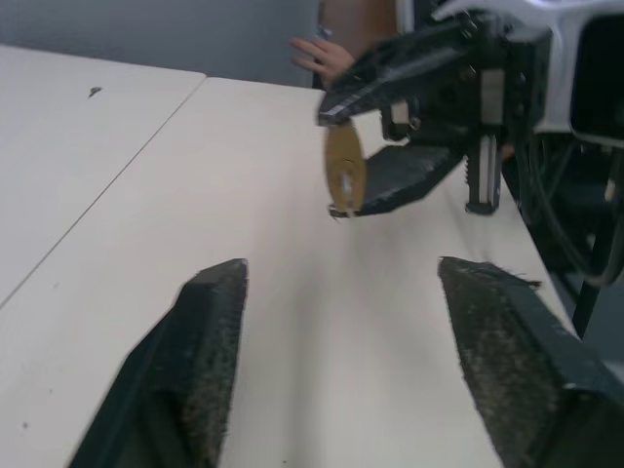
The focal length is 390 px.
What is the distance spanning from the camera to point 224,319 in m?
0.078

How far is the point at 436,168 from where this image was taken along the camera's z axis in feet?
0.515

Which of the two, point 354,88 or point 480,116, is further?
point 480,116

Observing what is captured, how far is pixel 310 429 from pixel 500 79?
0.188 m

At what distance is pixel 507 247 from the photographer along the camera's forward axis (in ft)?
1.090

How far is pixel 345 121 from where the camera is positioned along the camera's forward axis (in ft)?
0.390

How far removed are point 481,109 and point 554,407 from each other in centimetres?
12.6

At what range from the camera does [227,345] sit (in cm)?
7.9

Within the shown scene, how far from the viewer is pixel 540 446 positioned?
0.203 feet

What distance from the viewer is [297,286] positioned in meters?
0.278

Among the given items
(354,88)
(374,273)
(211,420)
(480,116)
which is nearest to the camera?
(211,420)

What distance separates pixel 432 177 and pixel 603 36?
73mm

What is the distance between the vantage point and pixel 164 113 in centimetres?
46.9

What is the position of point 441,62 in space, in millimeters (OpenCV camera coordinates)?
(45, -60, 132)

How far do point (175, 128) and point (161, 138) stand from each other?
0.092 ft

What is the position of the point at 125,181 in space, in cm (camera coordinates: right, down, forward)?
(-17.4, -5.1, 35.8)

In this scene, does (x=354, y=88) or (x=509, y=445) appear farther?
(x=354, y=88)

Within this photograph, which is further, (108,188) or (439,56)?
(108,188)

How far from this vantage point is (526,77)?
5.46 inches

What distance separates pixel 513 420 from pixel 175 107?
504 millimetres

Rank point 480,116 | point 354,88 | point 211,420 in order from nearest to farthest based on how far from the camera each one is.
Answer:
point 211,420
point 354,88
point 480,116

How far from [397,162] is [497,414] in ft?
0.362

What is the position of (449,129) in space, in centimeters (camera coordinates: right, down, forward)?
(5.9, -4.6, 16.4)
